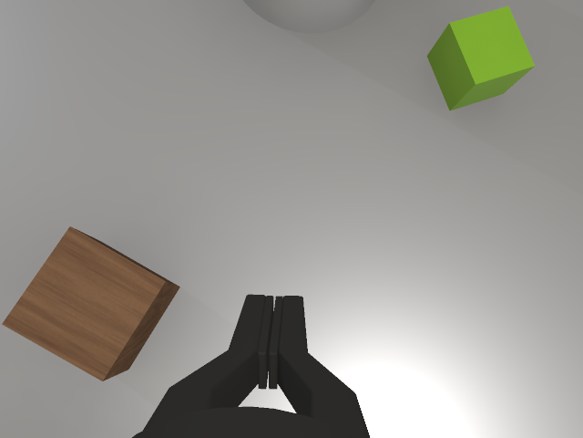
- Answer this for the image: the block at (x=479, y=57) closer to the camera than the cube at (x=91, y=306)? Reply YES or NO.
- NO
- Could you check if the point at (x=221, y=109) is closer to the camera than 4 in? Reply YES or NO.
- NO
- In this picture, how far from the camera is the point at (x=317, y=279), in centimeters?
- Approximately 20.3 cm.
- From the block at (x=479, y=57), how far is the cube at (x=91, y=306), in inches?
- The distance is about 6.4 in.
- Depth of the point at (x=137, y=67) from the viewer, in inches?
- It's roughly 8.4 in from the lens.
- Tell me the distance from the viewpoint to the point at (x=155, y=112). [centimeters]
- Roughly 21.1 cm.
